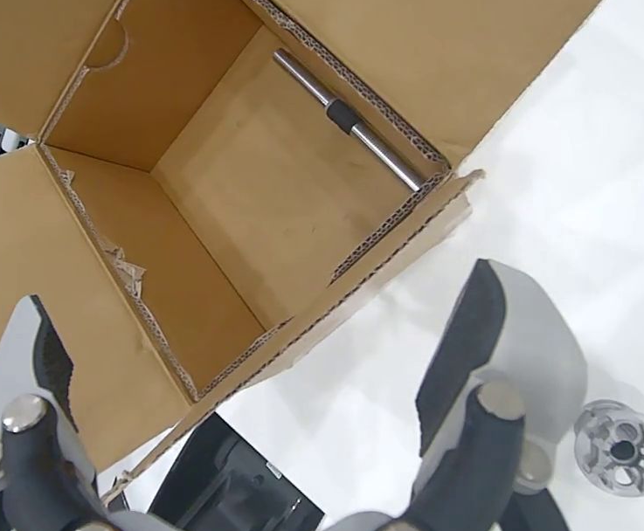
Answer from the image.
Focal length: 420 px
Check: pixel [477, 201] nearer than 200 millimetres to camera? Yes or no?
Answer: No
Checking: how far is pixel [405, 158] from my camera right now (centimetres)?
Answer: The depth is 36.5 centimetres.
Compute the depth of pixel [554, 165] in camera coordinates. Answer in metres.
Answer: I'd estimate 0.359 metres.
